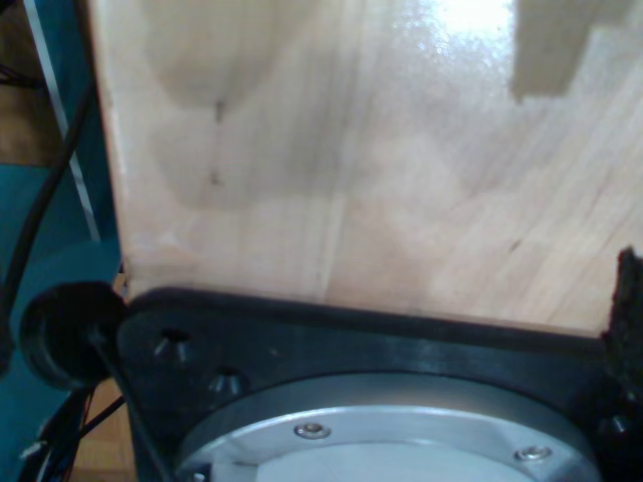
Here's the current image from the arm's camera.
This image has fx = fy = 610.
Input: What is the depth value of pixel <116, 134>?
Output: roughly 0.101 m
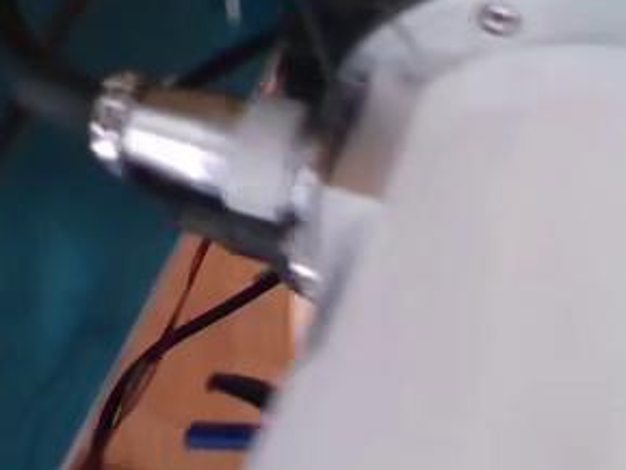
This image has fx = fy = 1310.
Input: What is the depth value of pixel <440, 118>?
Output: roughly 0.248 m
